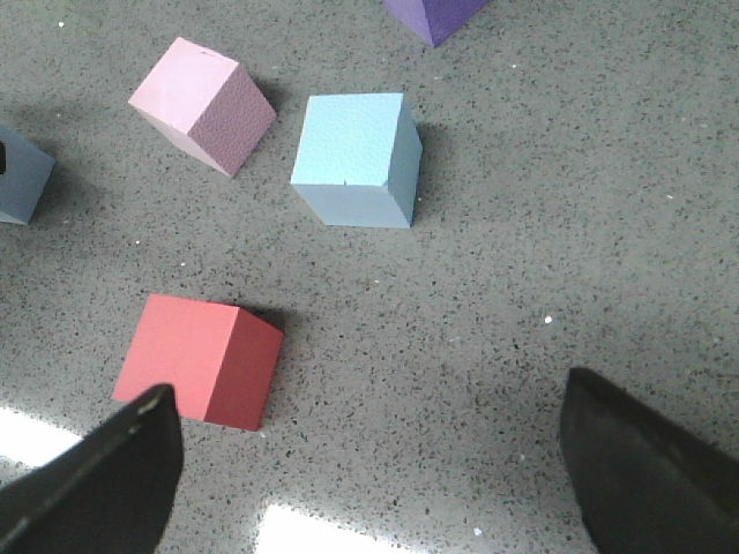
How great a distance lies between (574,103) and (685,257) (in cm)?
11.9

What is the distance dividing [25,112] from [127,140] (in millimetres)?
126

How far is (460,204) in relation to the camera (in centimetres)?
36.0

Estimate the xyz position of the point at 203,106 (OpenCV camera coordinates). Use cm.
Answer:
(-10.5, -10.2, 37.0)

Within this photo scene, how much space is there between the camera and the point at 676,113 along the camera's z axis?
1.123 ft

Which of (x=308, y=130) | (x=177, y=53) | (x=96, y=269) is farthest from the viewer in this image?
(x=96, y=269)

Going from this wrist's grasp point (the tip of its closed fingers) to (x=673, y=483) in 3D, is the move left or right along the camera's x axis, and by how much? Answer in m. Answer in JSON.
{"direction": "right", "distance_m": 0.038}

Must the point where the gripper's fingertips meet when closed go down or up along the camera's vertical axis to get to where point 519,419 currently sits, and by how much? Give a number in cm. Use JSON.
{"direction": "down", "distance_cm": 5.1}

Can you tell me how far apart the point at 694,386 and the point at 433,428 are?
134 millimetres

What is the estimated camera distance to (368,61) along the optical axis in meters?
0.423

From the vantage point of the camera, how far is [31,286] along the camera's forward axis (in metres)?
0.438

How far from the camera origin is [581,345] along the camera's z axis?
31.0cm

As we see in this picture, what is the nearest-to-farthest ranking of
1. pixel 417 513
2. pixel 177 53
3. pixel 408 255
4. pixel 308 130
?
pixel 417 513
pixel 308 130
pixel 408 255
pixel 177 53

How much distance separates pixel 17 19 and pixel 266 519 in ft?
1.784

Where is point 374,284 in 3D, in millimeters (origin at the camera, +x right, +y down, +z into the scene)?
(5, 13, 357)

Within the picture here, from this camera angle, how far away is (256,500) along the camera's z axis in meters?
0.330

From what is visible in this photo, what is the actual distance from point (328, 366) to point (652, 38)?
0.291m

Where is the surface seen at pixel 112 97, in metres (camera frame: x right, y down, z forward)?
(-0.216, -0.142, 0.489)

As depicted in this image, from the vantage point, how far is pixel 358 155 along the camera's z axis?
319 mm

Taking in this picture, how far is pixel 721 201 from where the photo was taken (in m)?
0.317

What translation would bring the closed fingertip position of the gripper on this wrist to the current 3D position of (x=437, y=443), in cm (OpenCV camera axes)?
(3.6, 6.7, 19.6)

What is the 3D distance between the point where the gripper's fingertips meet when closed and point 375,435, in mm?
218

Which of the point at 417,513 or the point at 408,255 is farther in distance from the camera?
the point at 408,255

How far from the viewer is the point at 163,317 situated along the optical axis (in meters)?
0.321

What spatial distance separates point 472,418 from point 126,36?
0.443m

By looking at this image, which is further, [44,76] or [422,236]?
[44,76]

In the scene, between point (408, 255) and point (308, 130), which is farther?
point (408, 255)
